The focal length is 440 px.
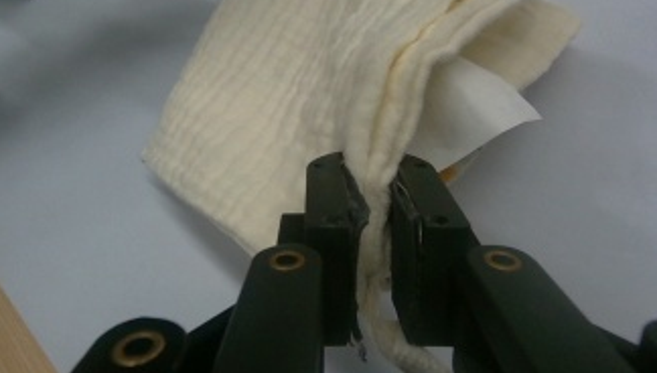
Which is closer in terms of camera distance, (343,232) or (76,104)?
(343,232)

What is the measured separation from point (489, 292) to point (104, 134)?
219mm

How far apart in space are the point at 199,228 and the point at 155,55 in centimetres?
12.0

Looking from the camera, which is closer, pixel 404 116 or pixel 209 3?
pixel 404 116

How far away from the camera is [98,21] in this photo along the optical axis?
279 millimetres

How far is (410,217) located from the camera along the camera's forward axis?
79 mm

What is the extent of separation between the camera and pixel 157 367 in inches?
2.12

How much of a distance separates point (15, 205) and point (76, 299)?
75mm

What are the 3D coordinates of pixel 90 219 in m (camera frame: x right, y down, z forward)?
(-0.109, 0.015, 0.203)

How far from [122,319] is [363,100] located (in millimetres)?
134

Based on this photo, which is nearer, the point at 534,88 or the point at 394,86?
the point at 394,86

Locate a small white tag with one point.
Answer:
[481,112]

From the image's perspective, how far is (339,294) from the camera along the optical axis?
0.08m

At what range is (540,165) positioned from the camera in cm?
15.3

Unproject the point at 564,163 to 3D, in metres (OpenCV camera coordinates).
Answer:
(0.081, -0.008, 0.151)

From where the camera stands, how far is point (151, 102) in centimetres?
22.8

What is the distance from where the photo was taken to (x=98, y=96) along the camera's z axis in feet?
0.80

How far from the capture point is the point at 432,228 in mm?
74
